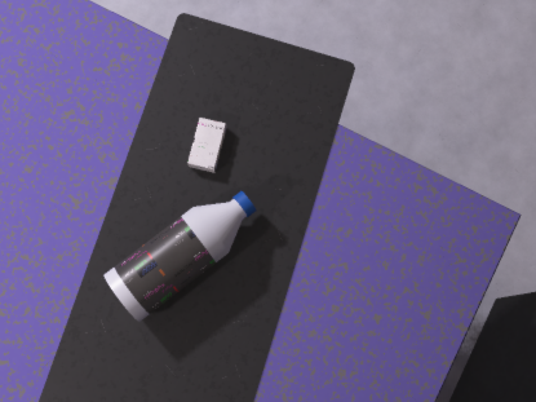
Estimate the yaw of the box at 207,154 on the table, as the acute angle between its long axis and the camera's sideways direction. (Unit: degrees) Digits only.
77
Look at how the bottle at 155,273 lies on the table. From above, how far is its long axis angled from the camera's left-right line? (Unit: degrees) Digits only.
38
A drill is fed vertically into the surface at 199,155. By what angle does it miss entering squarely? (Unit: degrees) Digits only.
0
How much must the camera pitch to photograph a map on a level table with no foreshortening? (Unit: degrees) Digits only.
10
